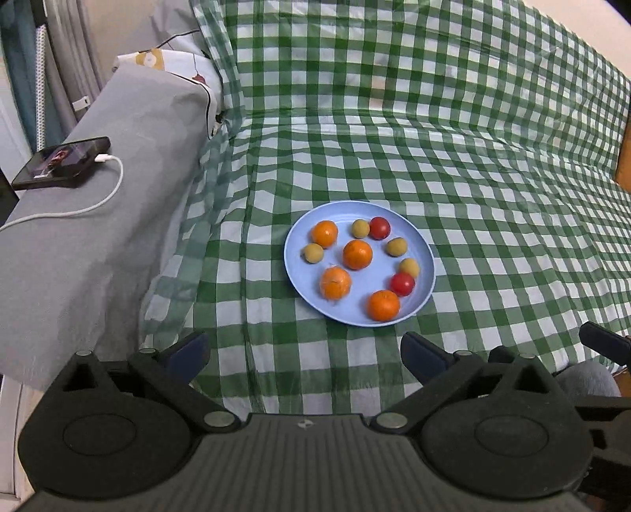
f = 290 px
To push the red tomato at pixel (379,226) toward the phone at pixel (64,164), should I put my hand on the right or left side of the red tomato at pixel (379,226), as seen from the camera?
right
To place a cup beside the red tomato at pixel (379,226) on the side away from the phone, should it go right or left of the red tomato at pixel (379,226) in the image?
right
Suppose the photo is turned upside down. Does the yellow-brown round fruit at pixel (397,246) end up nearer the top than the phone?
yes
